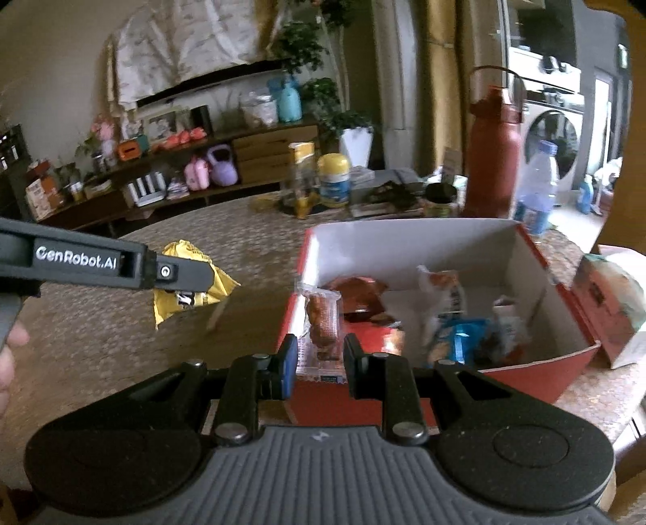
The surface at (351, 20) is how far from the camera?
Answer: 1.28 metres
Give the depth of the surface at (349, 119) relative to the camera.
Answer: 1.58 metres
distance camera the surface at (292, 231)
Answer: 0.58 metres
Please tell me whether the surface at (332, 54) or the surface at (299, 199) is farther from the camera.
Answer: The surface at (332, 54)
What's the camera's distance to the surface at (123, 139)?
Answer: 1.60 metres
How far is the surface at (349, 119) located from the surface at (123, 139)?
Answer: 1.51 metres
The surface at (332, 54) is how far from the surface at (292, 231)?
Answer: 1.46 metres
distance from the surface at (299, 199) to the surface at (351, 20)?
Answer: 1.47 metres
